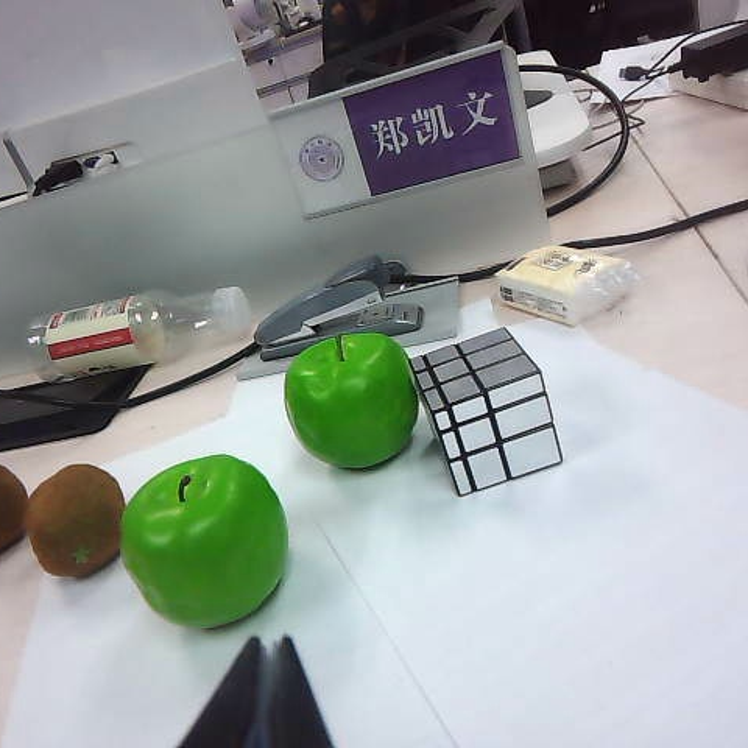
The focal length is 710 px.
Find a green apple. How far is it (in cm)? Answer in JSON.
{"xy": [206, 525], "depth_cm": 31.9}
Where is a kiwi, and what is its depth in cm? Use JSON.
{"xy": [74, 510], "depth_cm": 40.9}
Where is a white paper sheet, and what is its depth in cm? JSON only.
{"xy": [625, 596], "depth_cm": 29.5}
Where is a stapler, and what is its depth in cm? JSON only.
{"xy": [348, 303], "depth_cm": 54.8}
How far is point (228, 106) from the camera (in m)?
0.70
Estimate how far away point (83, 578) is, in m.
0.42
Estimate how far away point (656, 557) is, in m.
0.31
